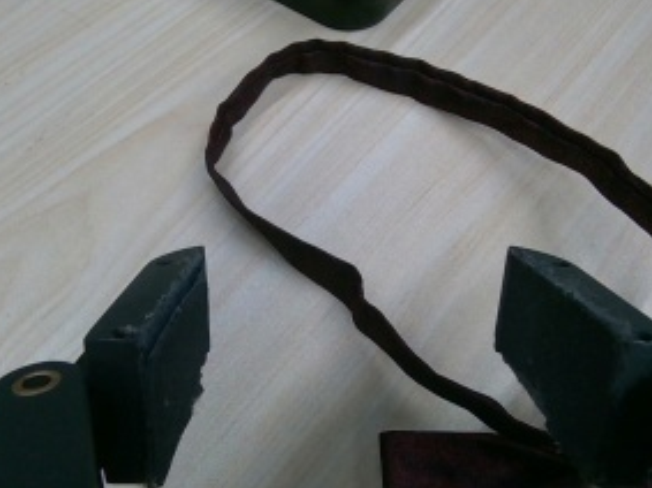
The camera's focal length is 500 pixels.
The camera depth at the point at [613, 452] is 3.0 in.
The camera depth at the point at [155, 323] is 2.8 in.
The camera depth at the point at [160, 360] is 2.8 in.
The camera depth at the point at [298, 433] is 5.3 in.
The camera depth at the point at [415, 270] is 6.2 in.
